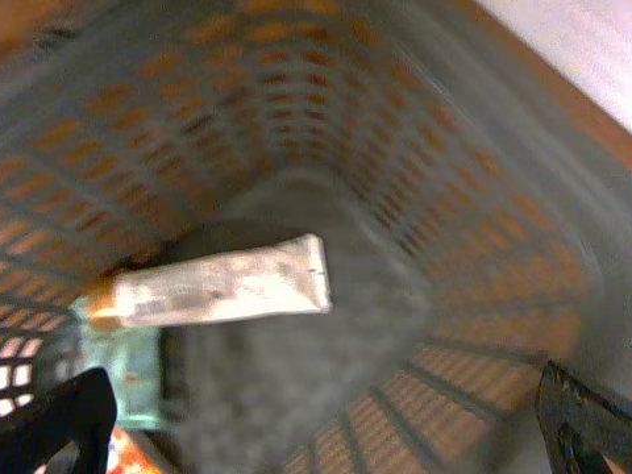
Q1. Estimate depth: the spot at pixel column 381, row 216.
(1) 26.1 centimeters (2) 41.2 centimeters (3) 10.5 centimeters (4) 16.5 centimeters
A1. 2

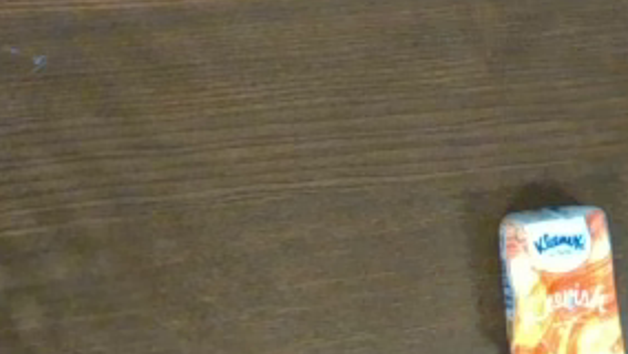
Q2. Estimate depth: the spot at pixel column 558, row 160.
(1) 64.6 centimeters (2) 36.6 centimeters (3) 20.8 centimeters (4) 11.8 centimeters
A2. 2

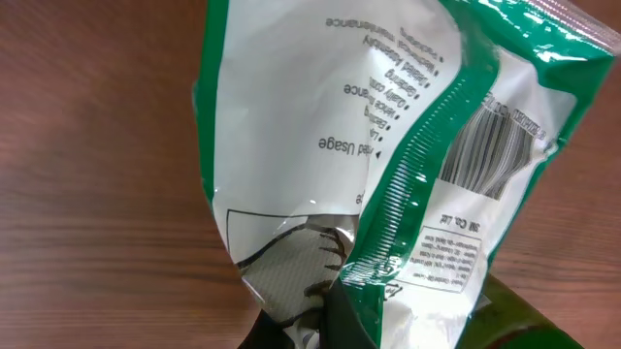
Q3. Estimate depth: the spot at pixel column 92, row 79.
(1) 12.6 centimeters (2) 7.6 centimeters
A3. 1

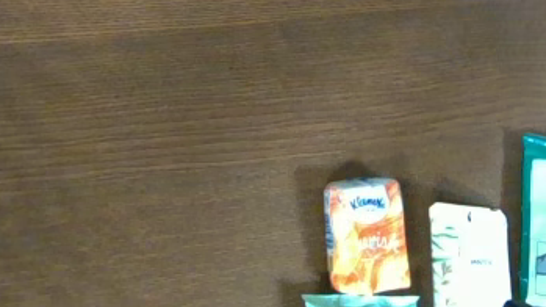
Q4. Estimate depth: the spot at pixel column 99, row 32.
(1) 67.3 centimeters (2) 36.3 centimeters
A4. 2

